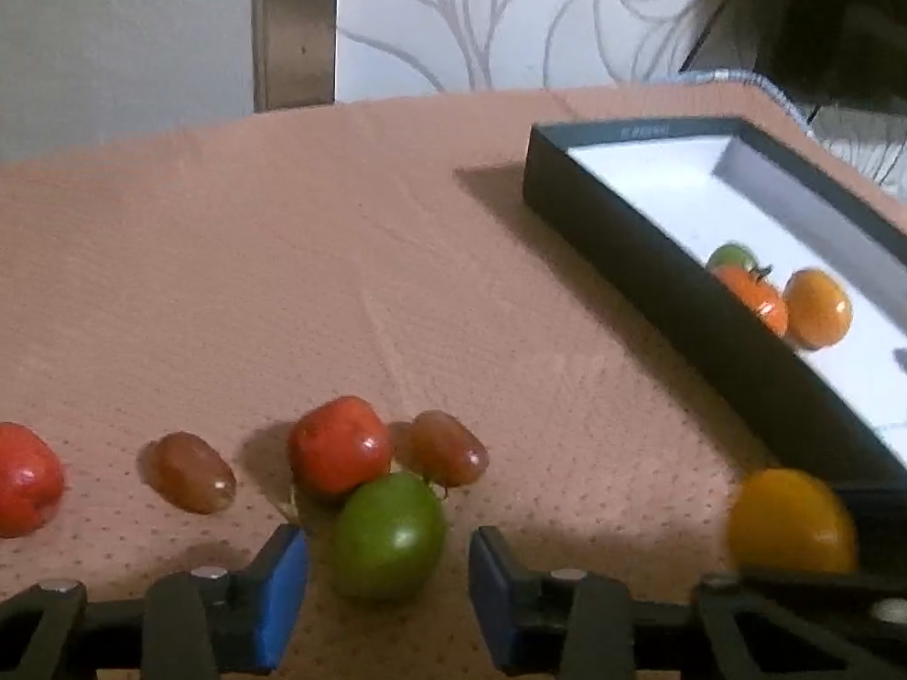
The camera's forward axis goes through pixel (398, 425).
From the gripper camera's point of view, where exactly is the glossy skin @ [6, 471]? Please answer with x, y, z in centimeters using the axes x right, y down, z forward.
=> (-10.9, 2.4, 17.2)
